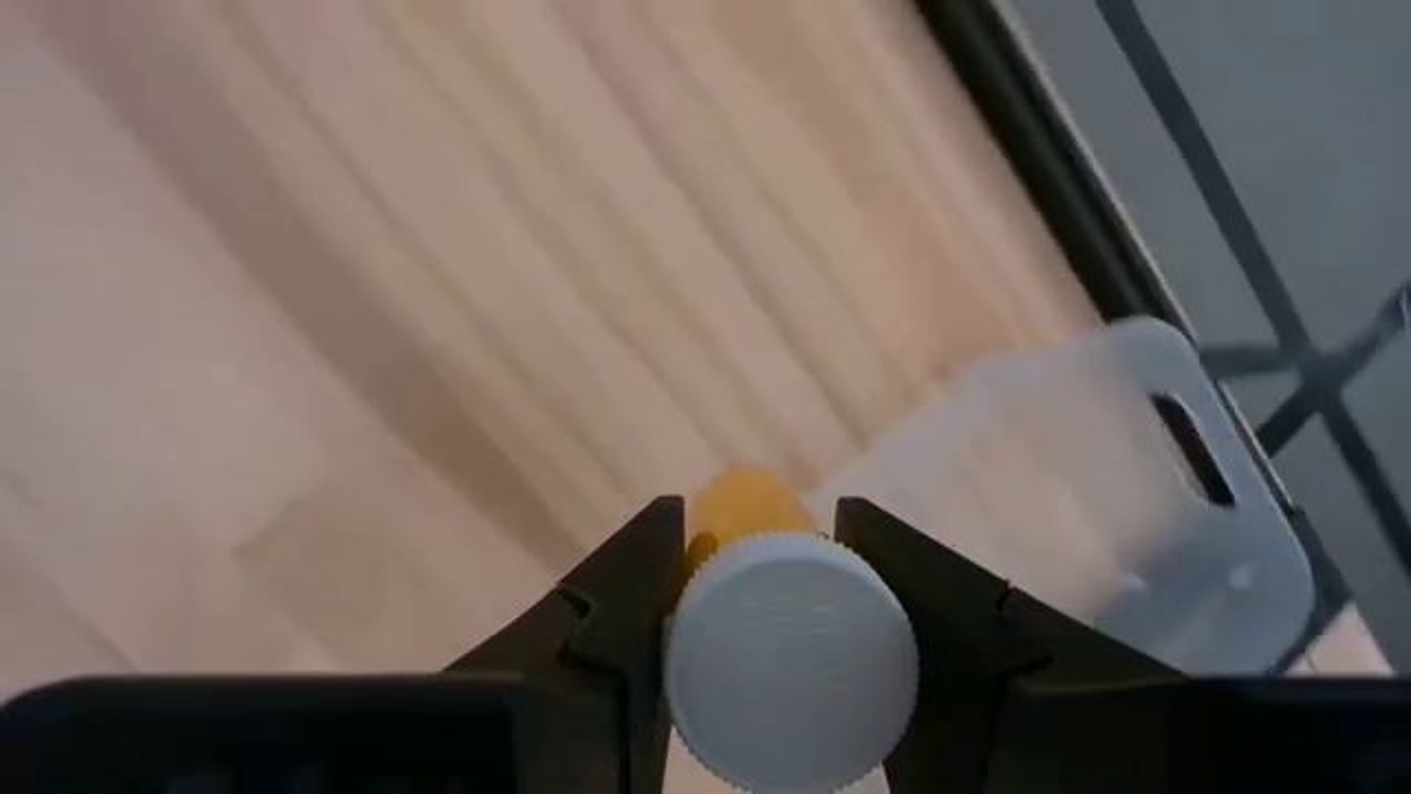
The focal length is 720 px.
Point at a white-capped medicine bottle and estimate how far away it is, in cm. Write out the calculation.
Position in the image: (788, 658)
Edges: (682, 735), (858, 559)
Size in the image = √((858 - 682)² + (735 - 559)²) = 249 px
Real size ≈ 2.5 cm
Depth = focal length × real size / size in the image = 720 × 2.5 / 249 = 7.2 cm
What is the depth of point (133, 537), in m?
0.241
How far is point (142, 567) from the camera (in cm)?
24.3
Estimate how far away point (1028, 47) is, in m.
0.310
